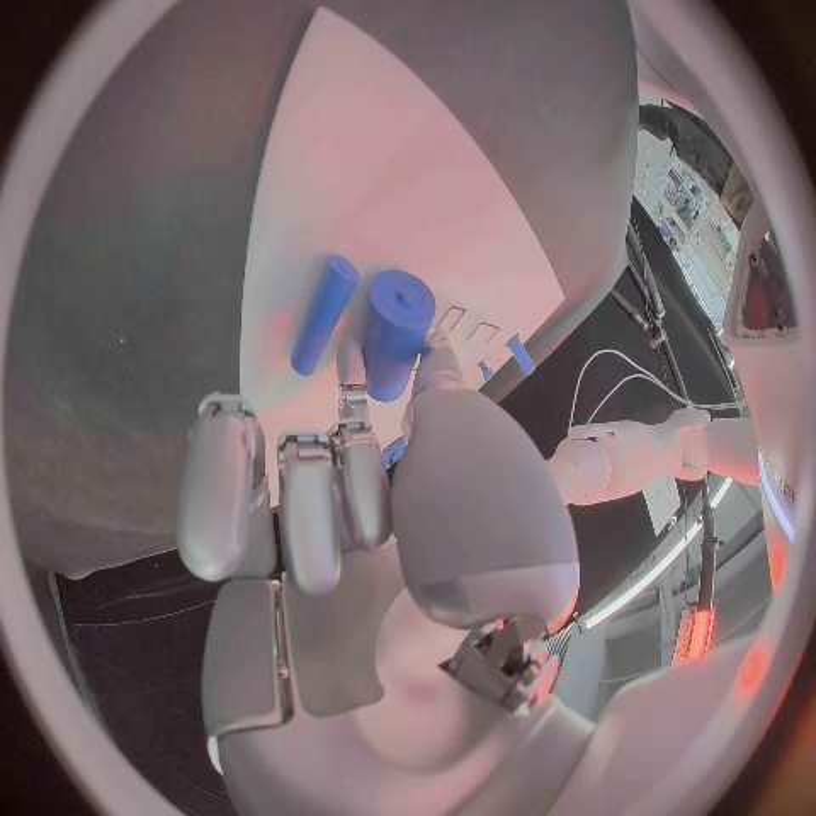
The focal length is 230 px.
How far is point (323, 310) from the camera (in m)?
0.087
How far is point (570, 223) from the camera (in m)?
0.143
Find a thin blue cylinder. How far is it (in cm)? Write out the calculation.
Pixel: (325, 313)
Edges: (301, 374), (346, 260)
Span in the image = sqrt((346 - 301)^2 + (374 - 260)^2) = 123 px
Real span: about 4.8 cm
Distance = focal length * real span / span in the image = 230 * 4.8 / 123 = 9.0 cm
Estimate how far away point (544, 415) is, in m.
0.681
